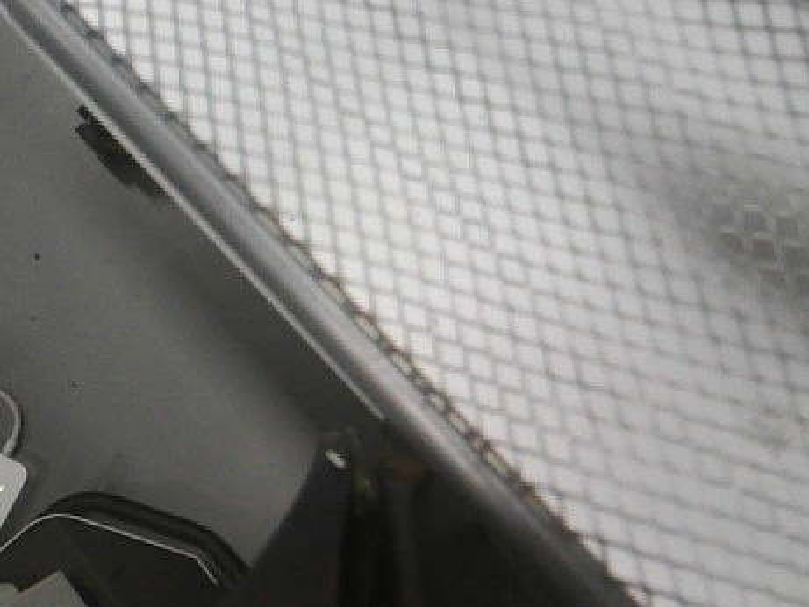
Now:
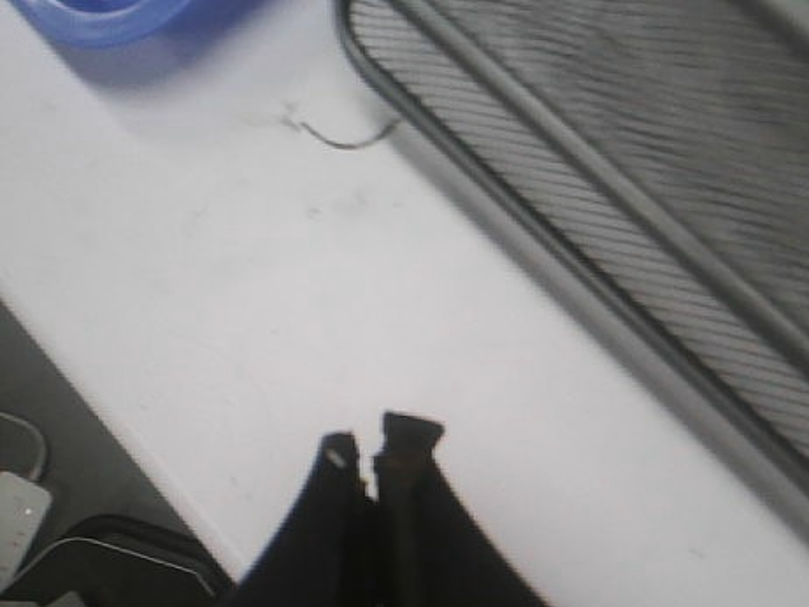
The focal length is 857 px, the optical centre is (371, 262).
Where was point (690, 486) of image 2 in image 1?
out of view
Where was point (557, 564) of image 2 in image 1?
out of view
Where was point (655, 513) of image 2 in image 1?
out of view
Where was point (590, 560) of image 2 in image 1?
out of view
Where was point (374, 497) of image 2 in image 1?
on the gripper
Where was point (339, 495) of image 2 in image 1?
on the gripper
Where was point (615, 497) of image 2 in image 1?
out of view
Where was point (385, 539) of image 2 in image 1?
on the gripper
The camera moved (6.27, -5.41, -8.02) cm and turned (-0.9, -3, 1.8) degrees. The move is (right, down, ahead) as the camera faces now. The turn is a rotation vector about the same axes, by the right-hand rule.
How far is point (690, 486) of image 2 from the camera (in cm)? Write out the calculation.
Same point in image 1: out of view, so can't triangulate
Depth by eye: about 23.4 cm
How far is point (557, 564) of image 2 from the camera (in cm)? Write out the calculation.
Same point in image 1: out of view, so can't triangulate
Depth by eye: about 23.5 cm
